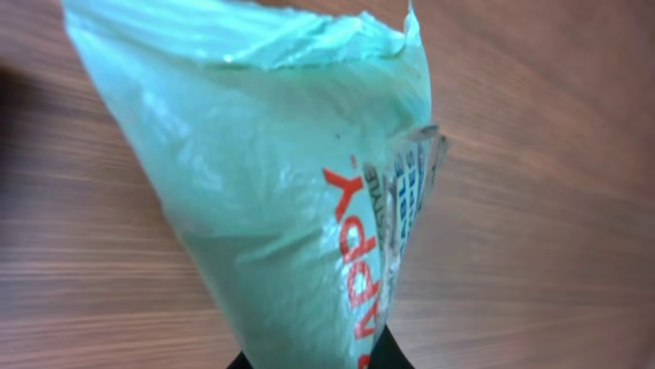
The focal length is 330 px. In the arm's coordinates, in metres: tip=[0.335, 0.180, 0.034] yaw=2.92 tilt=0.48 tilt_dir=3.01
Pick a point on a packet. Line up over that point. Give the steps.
Packet: at (267, 98)
Spot straight below the gripper: (273, 234)
Gap right in the image ≈ 0.000 m
Gap up in the image ≈ 0.052 m
Image right, in the arm's axes = (cos(yaw), sin(yaw)) = (cos(2.92), sin(2.92)) = (-0.976, 0.220)
Image up, in the arm's axes = (-sin(yaw), cos(yaw)) = (-0.220, -0.976)
Move = gap right · image right + gap up · image up = 0.000 · (-0.976, 0.220) + 0.052 · (-0.220, -0.976) = (-0.011, -0.051) m
Goal = tip + move = (0.335, 0.180) + (-0.011, -0.051) = (0.324, 0.129) m
Distance to move = √((-0.011)² + (-0.051)²) = 0.052 m
Lined up before the move (within 0.02 m)? 0.052 ≥ 0.02, so no
